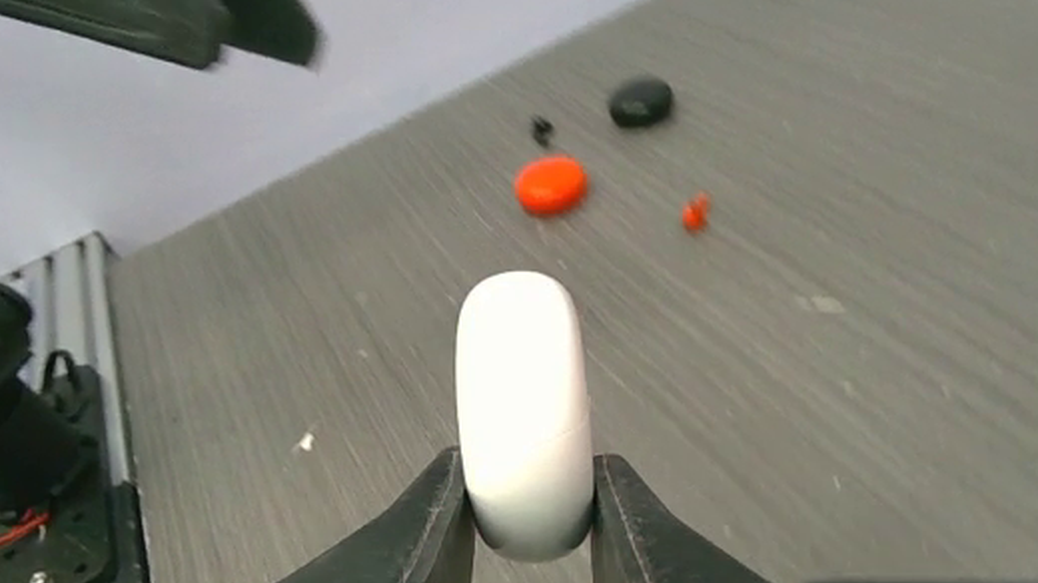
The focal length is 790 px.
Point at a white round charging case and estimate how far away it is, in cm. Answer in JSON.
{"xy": [521, 412], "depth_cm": 11.3}
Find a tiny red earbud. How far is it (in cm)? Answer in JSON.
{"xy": [697, 212], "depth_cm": 48.1}
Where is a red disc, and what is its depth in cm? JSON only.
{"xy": [551, 186], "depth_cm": 52.4}
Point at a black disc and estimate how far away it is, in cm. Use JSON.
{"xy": [639, 98], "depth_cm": 57.0}
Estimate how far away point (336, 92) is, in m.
0.704
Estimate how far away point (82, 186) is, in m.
0.660
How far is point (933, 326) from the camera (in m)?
0.383
